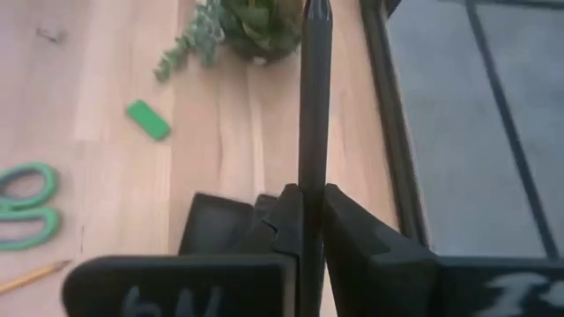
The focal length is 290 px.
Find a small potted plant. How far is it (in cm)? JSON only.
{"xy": [257, 25], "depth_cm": 25.0}
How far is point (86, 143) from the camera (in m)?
0.278
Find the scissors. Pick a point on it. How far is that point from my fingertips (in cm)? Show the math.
Where the fingertips would meet: at (307, 207), depth ≈ 10.9 cm
Scissors: at (22, 210), depth ≈ 24.9 cm
Forward = object depth - fingertip depth = 24.9 - 10.9 = 14.0 cm
Right of the fingertips ≈ -23.4 cm
Down from the fingertips ≈ 2.7 cm
Total distance = √(forward² + right² + down²) = √(14.0² + (-23.4)² + 2.7²) = 27.4 cm
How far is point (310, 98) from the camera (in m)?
0.093
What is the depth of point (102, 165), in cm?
27.6
